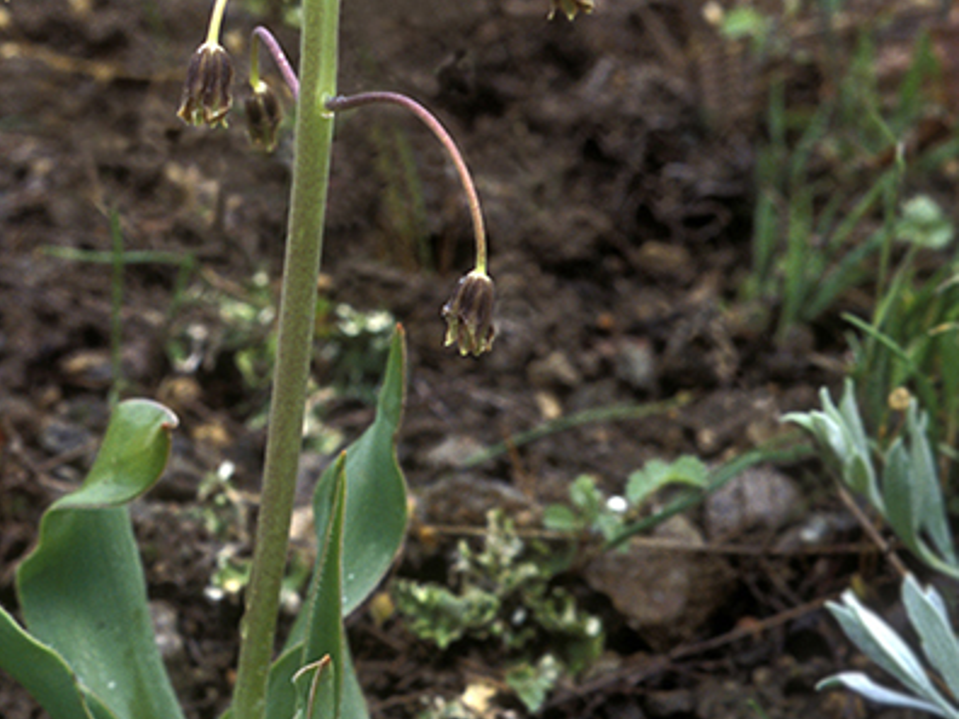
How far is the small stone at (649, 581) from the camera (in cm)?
45.9
